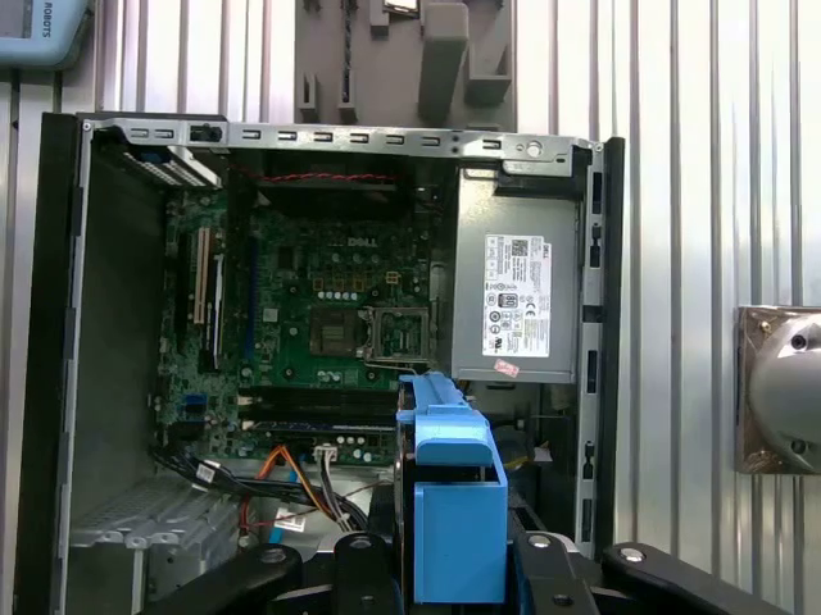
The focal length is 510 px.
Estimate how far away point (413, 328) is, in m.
0.461
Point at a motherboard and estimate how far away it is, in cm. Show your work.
Position in the image: (295, 313)
Opposite edges: (162, 319), (431, 338)
Apparent size = sqrt((431 - 162)**2 + (338 - 319)**2) = 270 px
Actual size ~ 24.5 cm
Distance = focal length * actual size / apparent size = 510 * 24.5 / 270 = 46.3 cm
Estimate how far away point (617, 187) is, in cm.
31.4
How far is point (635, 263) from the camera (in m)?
0.489
